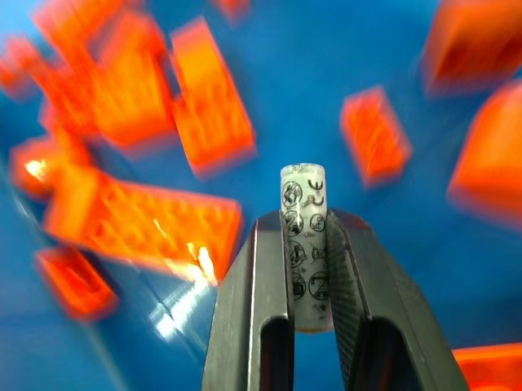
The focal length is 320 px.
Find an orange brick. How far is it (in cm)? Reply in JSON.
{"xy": [370, 126], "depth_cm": 13.5}
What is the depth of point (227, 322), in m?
0.060
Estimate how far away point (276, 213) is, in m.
0.094
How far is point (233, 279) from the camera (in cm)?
6.9
